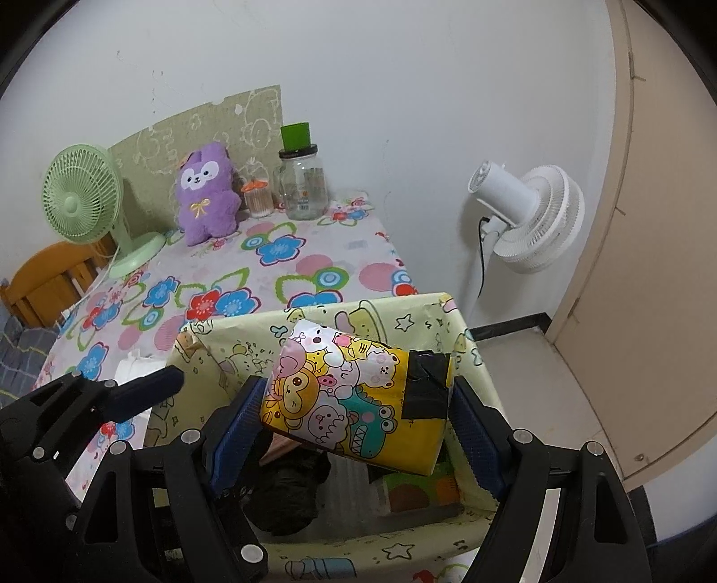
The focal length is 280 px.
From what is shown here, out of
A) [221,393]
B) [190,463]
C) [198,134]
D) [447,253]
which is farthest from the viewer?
[447,253]

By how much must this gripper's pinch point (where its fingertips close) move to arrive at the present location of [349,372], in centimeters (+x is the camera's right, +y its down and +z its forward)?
(-0.4, -1.0, -2.1)

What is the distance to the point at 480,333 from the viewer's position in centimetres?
112.1

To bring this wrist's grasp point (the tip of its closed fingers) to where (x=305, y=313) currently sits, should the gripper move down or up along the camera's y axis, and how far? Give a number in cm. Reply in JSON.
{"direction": "up", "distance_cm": 3.2}

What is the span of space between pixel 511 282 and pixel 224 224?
3.128 feet

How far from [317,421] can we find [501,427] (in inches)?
2.59

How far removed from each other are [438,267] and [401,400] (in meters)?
0.77

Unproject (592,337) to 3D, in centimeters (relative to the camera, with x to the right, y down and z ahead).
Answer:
(97.3, 12.5, 82.3)

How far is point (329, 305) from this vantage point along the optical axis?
0.589 feet

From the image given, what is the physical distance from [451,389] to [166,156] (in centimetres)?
71.7

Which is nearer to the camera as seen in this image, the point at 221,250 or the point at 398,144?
the point at 221,250

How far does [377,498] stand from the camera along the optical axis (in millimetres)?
139

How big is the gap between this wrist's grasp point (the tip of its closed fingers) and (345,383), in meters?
0.03

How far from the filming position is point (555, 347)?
1.08 metres

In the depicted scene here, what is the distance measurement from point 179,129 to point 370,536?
0.74 meters

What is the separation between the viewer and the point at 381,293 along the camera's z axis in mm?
336

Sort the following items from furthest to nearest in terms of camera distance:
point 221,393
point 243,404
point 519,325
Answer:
point 519,325 > point 221,393 > point 243,404

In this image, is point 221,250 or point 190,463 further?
point 221,250

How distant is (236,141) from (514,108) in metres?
0.70

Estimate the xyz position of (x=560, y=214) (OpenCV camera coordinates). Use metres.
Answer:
(0.404, -0.185, 0.414)

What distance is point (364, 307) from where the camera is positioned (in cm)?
17.9

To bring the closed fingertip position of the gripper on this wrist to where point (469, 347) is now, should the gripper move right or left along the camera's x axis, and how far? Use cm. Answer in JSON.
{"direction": "right", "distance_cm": 6.4}

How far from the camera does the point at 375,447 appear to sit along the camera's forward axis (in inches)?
3.56

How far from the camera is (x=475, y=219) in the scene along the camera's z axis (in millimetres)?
719

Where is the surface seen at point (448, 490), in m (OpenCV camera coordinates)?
(0.059, 0.117, 0.141)

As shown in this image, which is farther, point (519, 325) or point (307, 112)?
point (519, 325)

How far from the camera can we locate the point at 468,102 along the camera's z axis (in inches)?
19.22
